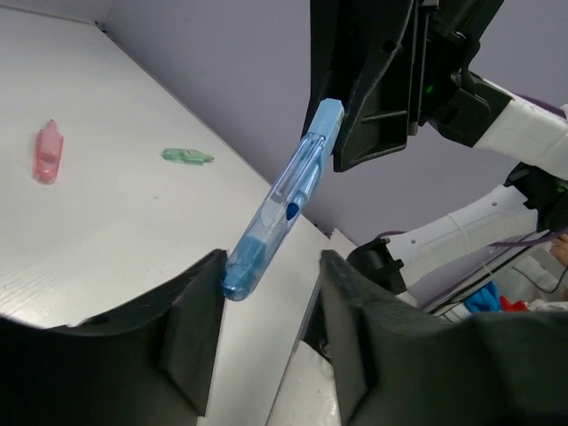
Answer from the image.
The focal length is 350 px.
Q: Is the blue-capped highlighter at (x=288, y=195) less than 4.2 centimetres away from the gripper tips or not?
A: yes
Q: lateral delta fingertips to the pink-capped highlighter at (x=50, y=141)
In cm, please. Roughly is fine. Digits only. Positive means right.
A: -28
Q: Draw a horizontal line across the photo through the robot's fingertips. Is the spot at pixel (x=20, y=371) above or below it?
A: below
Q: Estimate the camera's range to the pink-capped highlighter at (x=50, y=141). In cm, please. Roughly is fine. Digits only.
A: 42
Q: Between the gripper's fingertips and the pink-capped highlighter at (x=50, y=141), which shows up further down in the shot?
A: the gripper's fingertips
